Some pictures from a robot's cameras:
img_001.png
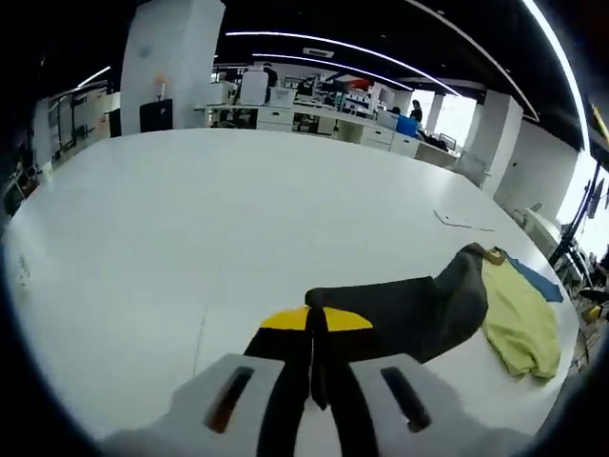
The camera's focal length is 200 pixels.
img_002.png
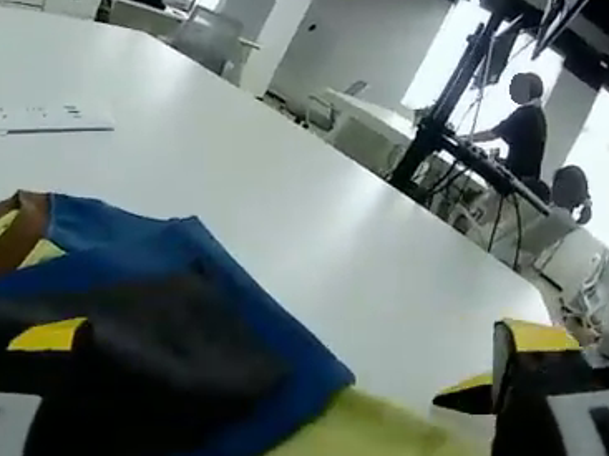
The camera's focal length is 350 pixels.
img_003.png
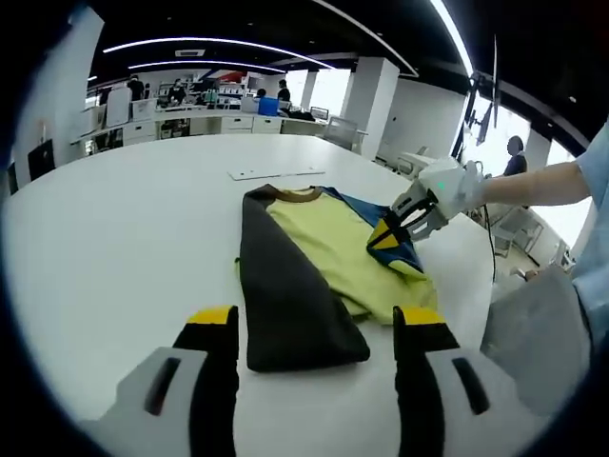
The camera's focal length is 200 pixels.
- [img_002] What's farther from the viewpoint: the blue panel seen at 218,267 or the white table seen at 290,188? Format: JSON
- {"estimate": "white table"}
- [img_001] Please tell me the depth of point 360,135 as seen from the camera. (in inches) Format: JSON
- {"estimate_in": 83.9}
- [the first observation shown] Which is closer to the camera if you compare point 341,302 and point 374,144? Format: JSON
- {"estimate": "point 341,302"}
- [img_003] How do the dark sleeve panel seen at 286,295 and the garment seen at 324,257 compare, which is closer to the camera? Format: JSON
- {"estimate": "dark sleeve panel"}
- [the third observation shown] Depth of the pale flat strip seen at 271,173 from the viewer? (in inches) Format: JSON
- {"estimate_in": 20.5}
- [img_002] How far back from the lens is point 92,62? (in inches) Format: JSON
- {"estimate_in": 16.2}
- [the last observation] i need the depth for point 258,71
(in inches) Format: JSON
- {"estimate_in": 212.9}
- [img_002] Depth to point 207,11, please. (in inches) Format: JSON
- {"estimate_in": 89.5}
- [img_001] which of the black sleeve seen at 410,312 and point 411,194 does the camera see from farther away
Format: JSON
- {"estimate": "point 411,194"}
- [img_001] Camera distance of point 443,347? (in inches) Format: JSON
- {"estimate_in": 6.4}
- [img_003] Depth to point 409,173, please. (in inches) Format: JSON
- {"estimate_in": 110.0}
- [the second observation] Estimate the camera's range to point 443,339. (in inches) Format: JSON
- {"estimate_in": 10.9}
